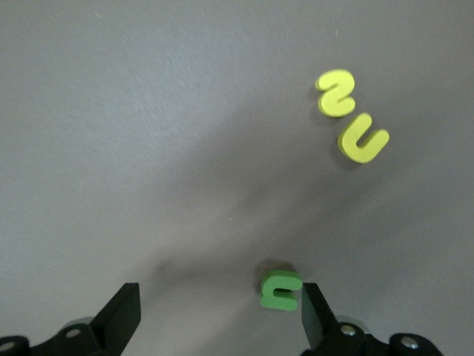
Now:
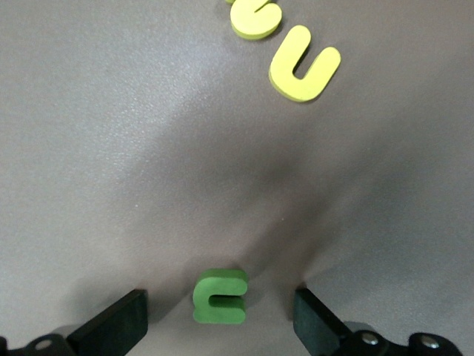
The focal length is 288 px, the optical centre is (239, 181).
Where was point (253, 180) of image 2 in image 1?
[316, 211]
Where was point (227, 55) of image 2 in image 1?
[312, 125]
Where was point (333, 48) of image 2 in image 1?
[385, 131]
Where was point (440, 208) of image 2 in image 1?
[441, 245]
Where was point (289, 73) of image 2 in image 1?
[354, 144]
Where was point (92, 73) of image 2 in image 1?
[217, 124]
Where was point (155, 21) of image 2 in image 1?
[267, 96]
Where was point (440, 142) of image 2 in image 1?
[446, 199]
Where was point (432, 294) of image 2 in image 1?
[427, 304]
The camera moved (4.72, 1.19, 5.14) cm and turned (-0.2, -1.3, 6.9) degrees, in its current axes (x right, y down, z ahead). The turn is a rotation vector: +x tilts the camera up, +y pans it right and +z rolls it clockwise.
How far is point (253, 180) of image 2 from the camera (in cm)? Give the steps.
In image 1: (316, 211)
Lens distortion: small
Corrected for the turn = (316, 211) rotated by (0.2, 1.3, -6.9) degrees = (326, 200)
Shift in x = 326 - 253 = 73 px
Pixels from centre = 326 - 239 = 87 px
Depth = (focal length · move right - pixels from centre · move ahead) / shift = (288 · 4.72 - 87 · 5.14) / 73 = (1359.36 - 447.18) / 73 = 912.18 / 73 = 12.5 cm
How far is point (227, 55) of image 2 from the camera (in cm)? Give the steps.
In image 1: (312, 125)
Lens distortion: small
Corrected for the turn = (312, 125) rotated by (0.2, 1.3, -6.9) degrees = (312, 115)
Shift in x = 312 - 227 = 85 px
Pixels from centre = 312 - 239 = 73 px
Depth = (focal length · move right - pixels from centre · move ahead) / shift = (288 · 4.72 - 73 · 5.14) / 85 = (1359.36 - 375.22) / 85 = 984.14 / 85 = 11.6 cm
